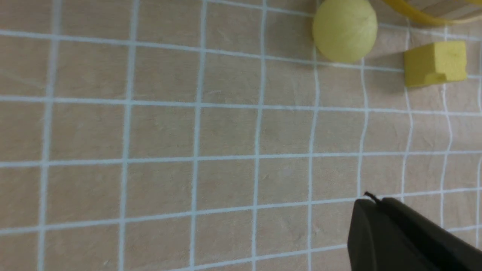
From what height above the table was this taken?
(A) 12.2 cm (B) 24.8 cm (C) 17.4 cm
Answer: B
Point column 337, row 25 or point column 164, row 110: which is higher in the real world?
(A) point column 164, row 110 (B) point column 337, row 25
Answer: B
